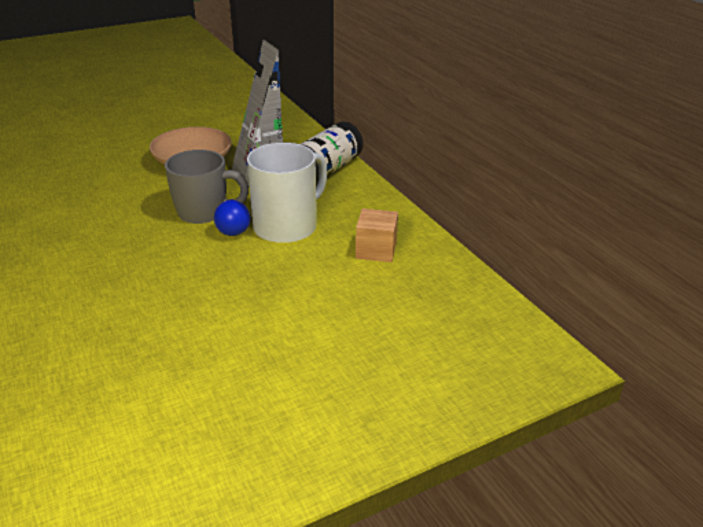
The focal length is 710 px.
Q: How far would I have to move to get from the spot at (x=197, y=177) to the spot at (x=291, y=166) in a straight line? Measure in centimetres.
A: 11.5
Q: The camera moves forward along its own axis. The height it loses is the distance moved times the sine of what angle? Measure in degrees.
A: 35
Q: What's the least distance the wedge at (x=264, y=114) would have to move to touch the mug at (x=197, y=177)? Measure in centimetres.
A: 4.4
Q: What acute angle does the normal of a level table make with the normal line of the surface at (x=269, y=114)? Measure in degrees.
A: 89
